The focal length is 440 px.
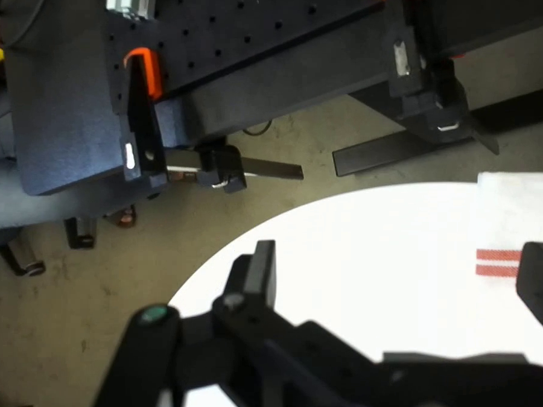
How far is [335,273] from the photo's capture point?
18.29 inches

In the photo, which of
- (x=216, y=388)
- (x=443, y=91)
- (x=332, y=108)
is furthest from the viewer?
(x=332, y=108)

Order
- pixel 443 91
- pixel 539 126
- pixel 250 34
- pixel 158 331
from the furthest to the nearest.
pixel 539 126
pixel 250 34
pixel 443 91
pixel 158 331

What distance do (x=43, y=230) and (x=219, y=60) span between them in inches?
71.42

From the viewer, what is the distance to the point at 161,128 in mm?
392

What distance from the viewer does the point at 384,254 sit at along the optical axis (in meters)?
0.437

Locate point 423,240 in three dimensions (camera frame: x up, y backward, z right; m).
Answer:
(-0.036, -0.416, 0.147)

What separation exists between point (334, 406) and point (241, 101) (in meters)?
0.298

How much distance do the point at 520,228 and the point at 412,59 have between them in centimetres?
20.9

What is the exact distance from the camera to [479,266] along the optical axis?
39.0 cm

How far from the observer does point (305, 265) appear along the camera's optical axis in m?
0.482

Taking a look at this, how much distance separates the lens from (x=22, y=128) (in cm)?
48.8

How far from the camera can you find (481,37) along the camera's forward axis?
264 mm

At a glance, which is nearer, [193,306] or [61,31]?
[61,31]

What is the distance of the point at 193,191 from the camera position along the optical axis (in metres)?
1.521

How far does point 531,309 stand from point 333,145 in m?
1.146

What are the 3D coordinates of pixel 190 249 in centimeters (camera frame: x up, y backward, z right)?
(-15.6, -153.0, -27.2)

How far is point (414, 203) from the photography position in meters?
0.420

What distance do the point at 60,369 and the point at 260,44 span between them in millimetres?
1941

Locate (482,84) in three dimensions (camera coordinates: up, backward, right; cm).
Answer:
(29.8, -106.9, 52.8)

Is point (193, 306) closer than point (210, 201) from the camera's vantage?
Yes

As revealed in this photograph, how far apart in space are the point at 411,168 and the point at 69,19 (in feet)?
3.024
